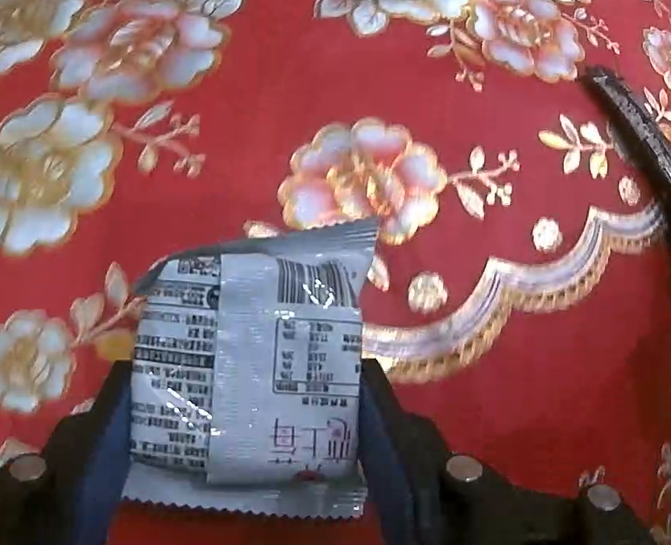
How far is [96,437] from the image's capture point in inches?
3.03

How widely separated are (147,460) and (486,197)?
12.4 cm

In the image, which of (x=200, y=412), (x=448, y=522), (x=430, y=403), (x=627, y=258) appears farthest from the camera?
(x=627, y=258)

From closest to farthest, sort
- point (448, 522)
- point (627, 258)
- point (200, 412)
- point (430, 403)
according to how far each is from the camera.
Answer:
point (448, 522) → point (200, 412) → point (430, 403) → point (627, 258)

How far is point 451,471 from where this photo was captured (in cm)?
7.8

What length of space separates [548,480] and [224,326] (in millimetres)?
107

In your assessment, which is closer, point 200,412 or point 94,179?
point 200,412

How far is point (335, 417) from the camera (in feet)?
0.341

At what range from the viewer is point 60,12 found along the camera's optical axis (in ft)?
0.495

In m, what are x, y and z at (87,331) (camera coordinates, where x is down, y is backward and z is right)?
(0.017, -0.121, -0.066)

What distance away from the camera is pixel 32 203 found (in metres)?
0.128

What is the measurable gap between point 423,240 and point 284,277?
0.175 feet

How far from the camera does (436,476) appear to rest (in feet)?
0.257

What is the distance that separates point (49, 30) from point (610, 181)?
221mm

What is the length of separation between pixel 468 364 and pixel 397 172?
0.061 metres

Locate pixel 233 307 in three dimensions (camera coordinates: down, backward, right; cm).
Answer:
(0.8, -10.4, -2.2)

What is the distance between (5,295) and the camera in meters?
0.119

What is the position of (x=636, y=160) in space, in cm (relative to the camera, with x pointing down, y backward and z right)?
(-4.2, -17.3, 12.6)

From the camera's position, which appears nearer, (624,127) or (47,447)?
(47,447)

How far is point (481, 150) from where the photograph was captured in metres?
0.159

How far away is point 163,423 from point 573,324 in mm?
124

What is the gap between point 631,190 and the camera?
168mm

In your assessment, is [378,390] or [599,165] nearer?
[378,390]
